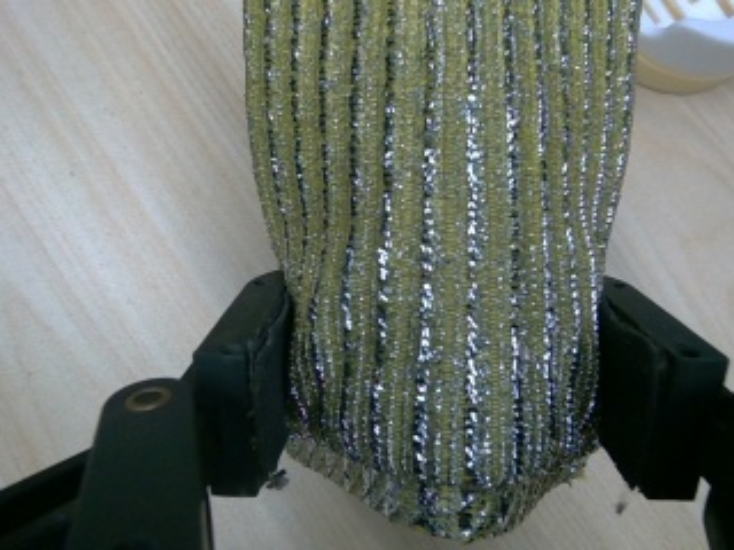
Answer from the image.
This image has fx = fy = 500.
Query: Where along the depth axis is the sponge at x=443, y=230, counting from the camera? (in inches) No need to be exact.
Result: 3 in
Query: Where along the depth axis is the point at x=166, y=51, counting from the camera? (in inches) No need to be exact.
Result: 6 in
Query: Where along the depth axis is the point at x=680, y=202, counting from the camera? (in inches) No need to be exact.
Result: 6 in
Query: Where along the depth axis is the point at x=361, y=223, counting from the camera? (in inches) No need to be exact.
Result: 3 in
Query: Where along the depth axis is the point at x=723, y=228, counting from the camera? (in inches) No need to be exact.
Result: 6 in
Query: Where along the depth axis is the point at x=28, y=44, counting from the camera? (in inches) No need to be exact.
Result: 6 in
